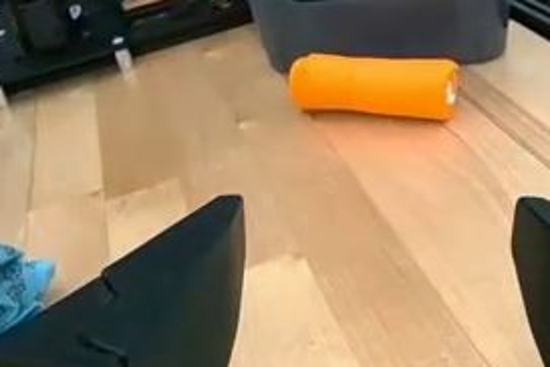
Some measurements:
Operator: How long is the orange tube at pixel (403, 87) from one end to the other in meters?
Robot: Somewhere around 0.114 m.
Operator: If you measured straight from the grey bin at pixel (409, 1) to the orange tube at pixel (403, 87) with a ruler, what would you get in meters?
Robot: ~0.072 m
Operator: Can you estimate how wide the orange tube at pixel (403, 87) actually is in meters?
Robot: Around 0.036 m, I'd say.
